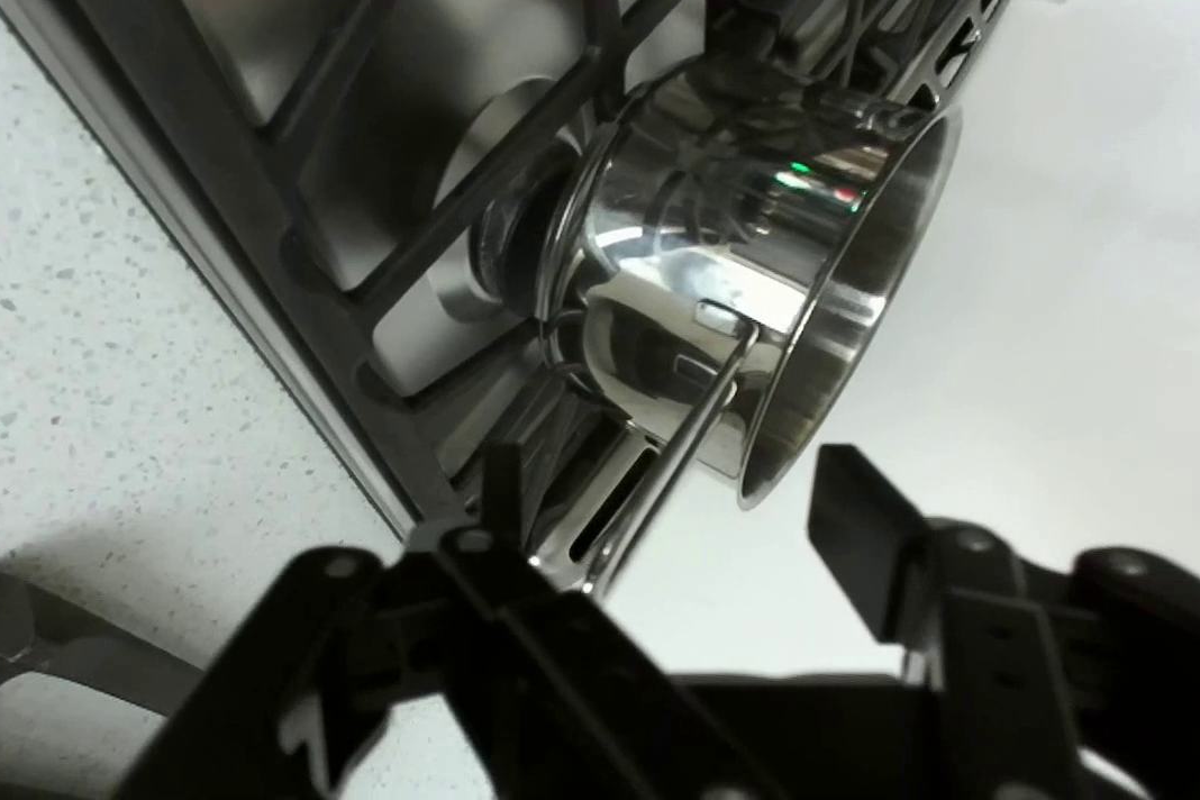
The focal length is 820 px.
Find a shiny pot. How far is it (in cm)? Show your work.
Location: (751, 197)
Opposite edges: (633, 424), (813, 83)
Size in the image = sqrt((813 - 633)^2 + (424 - 83)^2) = 386 px
Real size ≈ 14.9 cm
Depth = focal length * real size / size in the image = 820 * 14.9 / 386 = 31.7 cm
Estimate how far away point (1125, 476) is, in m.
0.554
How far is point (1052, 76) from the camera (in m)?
0.711
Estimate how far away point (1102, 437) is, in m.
0.567
